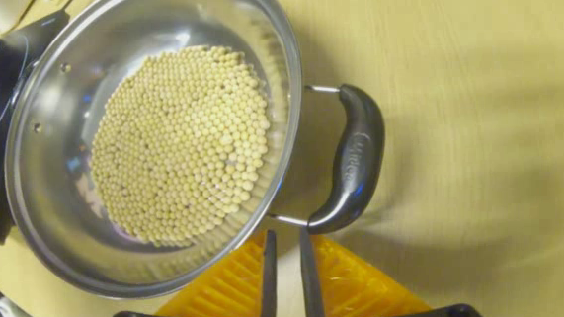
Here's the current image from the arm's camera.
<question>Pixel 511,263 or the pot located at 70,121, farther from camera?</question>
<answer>The pot located at 70,121.</answer>
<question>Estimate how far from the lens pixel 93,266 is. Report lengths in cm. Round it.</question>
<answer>20 cm.</answer>
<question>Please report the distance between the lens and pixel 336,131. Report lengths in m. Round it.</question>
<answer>0.22 m.</answer>
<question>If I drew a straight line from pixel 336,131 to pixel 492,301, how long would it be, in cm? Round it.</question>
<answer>18 cm.</answer>
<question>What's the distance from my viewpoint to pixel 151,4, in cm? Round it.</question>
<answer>23 cm.</answer>
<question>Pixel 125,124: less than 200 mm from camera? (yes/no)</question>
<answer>No.</answer>
